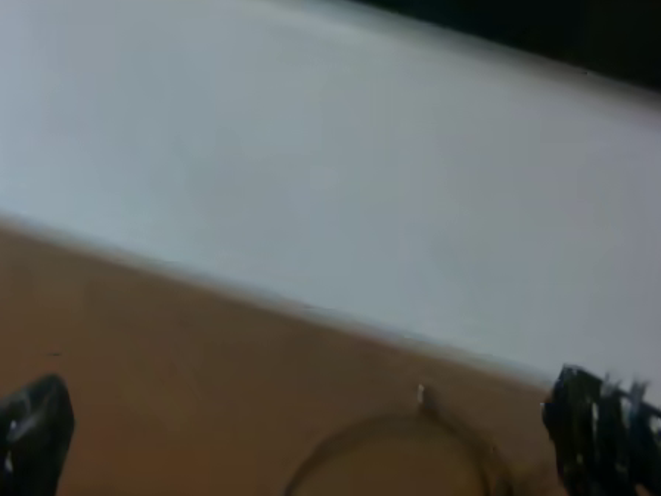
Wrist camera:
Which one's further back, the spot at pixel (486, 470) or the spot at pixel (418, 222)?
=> the spot at pixel (418, 222)
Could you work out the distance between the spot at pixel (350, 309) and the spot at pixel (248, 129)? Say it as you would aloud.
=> twenty-seven centimetres
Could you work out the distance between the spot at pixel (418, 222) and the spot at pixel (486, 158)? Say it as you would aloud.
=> eleven centimetres
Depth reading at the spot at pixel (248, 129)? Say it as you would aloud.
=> fifty-eight centimetres
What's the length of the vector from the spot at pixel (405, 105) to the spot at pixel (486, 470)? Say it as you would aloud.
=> forty centimetres
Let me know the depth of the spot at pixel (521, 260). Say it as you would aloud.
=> sixty-four centimetres
